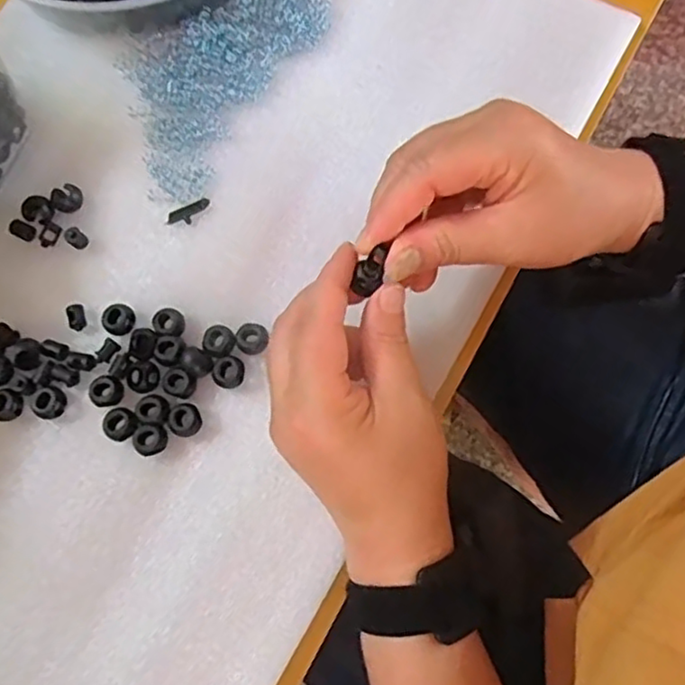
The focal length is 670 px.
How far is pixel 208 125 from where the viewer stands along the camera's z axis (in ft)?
1.337

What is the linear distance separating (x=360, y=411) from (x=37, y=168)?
266 mm

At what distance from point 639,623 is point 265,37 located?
37.6 cm

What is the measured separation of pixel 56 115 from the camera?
16.54 inches

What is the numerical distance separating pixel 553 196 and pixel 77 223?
0.273 meters

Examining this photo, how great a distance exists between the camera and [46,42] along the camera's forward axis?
43.3 cm

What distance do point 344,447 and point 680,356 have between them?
0.238 metres

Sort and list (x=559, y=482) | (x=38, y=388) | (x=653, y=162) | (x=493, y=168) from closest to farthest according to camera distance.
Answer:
1. (x=493, y=168)
2. (x=653, y=162)
3. (x=38, y=388)
4. (x=559, y=482)

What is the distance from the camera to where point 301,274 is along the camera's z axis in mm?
381

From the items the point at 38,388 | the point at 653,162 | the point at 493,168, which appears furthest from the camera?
the point at 38,388

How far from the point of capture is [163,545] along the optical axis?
0.348 meters

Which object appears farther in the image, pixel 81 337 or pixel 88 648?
pixel 81 337

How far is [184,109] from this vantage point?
40.9 centimetres

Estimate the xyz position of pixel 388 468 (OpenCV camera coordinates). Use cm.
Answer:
(2.0, 5.5, 29.0)

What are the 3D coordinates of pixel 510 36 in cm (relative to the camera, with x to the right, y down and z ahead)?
(10.5, -19.2, 41.8)

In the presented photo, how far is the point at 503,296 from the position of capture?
37.1 centimetres

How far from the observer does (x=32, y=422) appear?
0.367 meters

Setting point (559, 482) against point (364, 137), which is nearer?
point (364, 137)

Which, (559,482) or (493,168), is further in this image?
(559,482)

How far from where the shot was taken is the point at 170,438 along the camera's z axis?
1.189 ft

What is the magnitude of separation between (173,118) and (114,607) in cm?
28.1

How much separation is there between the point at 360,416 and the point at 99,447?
161 mm

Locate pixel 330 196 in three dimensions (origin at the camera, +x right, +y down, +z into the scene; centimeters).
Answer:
(-0.7, -8.6, 39.2)
